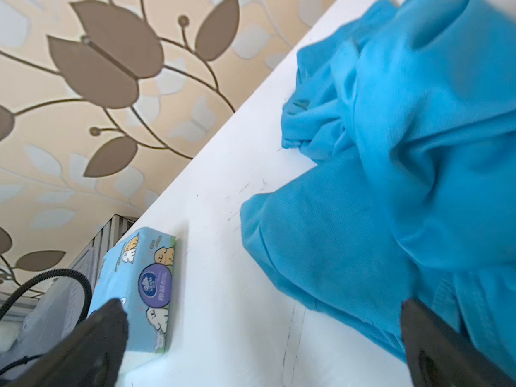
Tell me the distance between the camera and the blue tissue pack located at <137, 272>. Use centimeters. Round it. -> 34 cm
